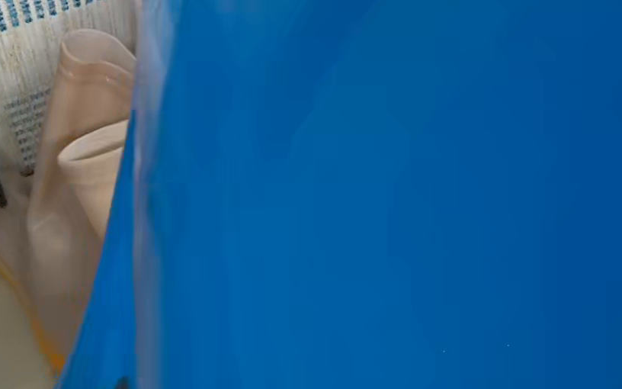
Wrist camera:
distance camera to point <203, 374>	9.8 cm.
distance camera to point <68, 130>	37.2 cm.
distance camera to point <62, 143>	37.5 cm.
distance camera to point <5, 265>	47.5 cm.
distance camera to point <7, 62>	50.1 cm.
